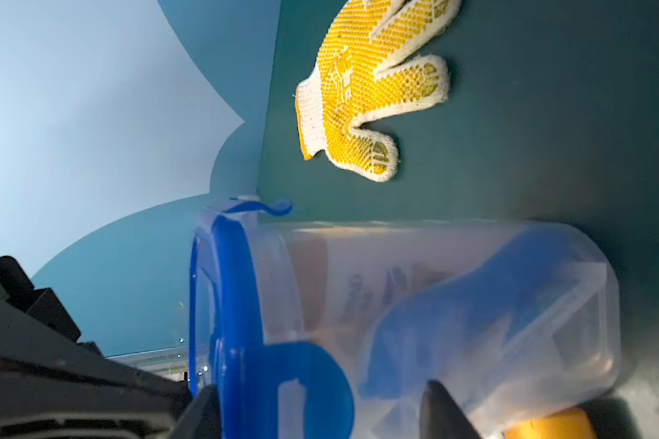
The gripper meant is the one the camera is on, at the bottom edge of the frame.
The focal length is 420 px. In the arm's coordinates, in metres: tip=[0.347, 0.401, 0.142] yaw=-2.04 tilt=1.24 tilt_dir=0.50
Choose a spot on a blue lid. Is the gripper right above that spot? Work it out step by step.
Blue lid: pixel (282, 383)
Spot straight below the gripper: (331, 411)
Offset right in the image ≈ -0.003 m
Offset up in the image ≈ 0.006 m
Image right, in the arm's axes = (cos(yaw), sin(yaw)) = (cos(-2.04), sin(-2.04)) = (-0.452, -0.892)
Image up, in the arm's axes = (-sin(yaw), cos(yaw)) = (0.892, -0.452)
Move = offset right × image right + offset up × image up = -0.003 × (-0.452, -0.892) + 0.006 × (0.892, -0.452) = (0.007, 0.000) m
Goal = tip + move = (0.347, 0.401) + (0.007, 0.000) = (0.354, 0.401) m
Distance to move = √(0.007² + 0.000²) = 0.007 m
Lined up (within 0.02 m)? 0.007 < 0.02, so yes
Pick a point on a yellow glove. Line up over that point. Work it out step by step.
Yellow glove: pixel (362, 85)
Spot straight below the gripper: (331, 411)
Offset right in the image ≈ -0.189 m (measured parallel to the ground, though from here the point appears right of the landing spot)
Offset up in the image ≈ 0.138 m
Image right, in the arm's axes = (cos(yaw), sin(yaw)) = (cos(-2.04), sin(-2.04)) = (-0.452, -0.892)
Image up, in the arm's axes = (-sin(yaw), cos(yaw)) = (0.892, -0.452)
Move = offset right × image right + offset up × image up = -0.189 × (-0.452, -0.892) + 0.138 × (0.892, -0.452) = (0.209, 0.106) m
Goal = tip + move = (0.347, 0.401) + (0.209, 0.106) = (0.556, 0.507) m
Distance to move = √(0.209² + 0.106²) = 0.234 m
Lined up before the move (within 0.02 m)? 0.234 ≥ 0.02, so no
